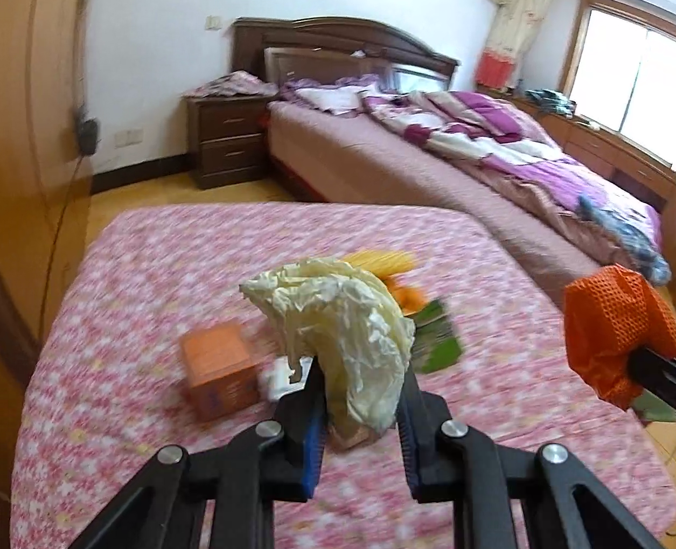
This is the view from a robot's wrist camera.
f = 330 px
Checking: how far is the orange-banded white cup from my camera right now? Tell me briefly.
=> I can't spot any orange-banded white cup.
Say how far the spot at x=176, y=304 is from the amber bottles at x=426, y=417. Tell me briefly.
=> I'd need a view that shows the amber bottles, and this one doesn't.
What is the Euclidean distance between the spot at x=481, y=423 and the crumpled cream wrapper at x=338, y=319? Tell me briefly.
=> approx 199 mm
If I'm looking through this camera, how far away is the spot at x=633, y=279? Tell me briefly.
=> Roughly 116 mm from the viewpoint.
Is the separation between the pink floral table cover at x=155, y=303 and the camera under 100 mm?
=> No.
